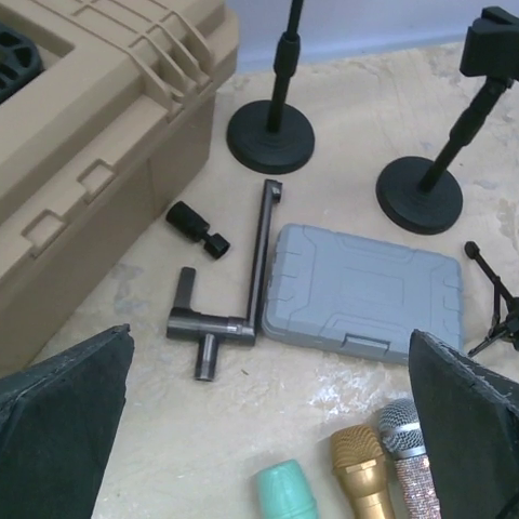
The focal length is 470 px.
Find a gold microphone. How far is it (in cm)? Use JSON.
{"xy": [360, 470], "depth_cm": 38.4}
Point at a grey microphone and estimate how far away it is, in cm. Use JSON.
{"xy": [398, 422], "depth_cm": 41.0}
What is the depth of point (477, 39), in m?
0.383
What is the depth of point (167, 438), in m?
0.409
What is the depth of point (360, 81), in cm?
65.9
